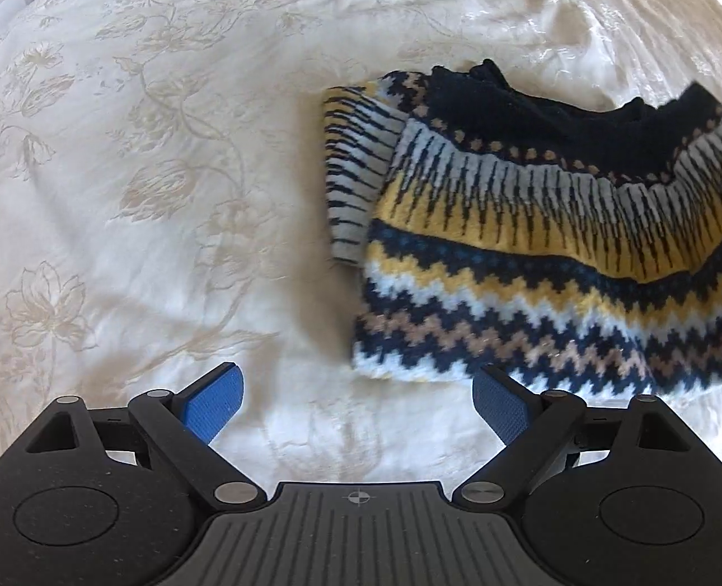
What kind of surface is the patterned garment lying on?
It is lying on a pale fabric cover with a floral pattern.

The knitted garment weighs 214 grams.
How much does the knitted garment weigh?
The knitted garment weighs 214 grams.

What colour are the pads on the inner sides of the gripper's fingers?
Blue

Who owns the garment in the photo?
The photo can't show who owns it, so I can't tell.

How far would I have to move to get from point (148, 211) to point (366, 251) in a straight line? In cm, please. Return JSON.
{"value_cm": 13.2}

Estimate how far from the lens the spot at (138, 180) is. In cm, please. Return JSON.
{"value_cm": 23.0}

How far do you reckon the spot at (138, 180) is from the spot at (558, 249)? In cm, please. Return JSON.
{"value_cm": 26.5}

